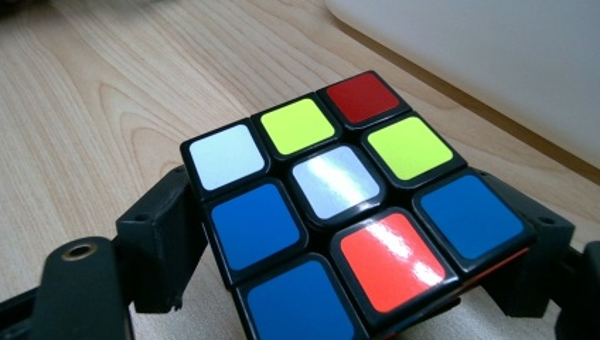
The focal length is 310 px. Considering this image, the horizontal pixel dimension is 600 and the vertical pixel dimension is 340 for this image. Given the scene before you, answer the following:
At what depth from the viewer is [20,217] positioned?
12.9 cm

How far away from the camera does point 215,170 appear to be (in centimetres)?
7.8

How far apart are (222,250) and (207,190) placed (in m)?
0.016

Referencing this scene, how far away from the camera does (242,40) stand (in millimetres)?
190

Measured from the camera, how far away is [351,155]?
0.079 metres

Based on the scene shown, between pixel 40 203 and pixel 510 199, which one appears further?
pixel 40 203

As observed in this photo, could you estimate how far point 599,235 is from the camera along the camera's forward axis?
11.3cm

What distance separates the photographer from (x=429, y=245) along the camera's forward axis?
0.215ft

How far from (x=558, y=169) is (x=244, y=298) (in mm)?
141

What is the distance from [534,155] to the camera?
13.4cm

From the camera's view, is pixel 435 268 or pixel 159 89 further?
pixel 159 89

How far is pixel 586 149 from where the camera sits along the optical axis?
11.7 cm

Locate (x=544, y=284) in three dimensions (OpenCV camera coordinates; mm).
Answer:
(55, 26, 69)

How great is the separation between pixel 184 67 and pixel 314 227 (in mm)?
148

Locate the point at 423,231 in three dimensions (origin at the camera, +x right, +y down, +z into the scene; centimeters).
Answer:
(2.7, 1.4, 6.7)

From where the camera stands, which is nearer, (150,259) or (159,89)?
(150,259)

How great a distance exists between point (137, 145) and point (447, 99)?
154mm

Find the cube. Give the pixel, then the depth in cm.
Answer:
[354,213], 7.0 cm
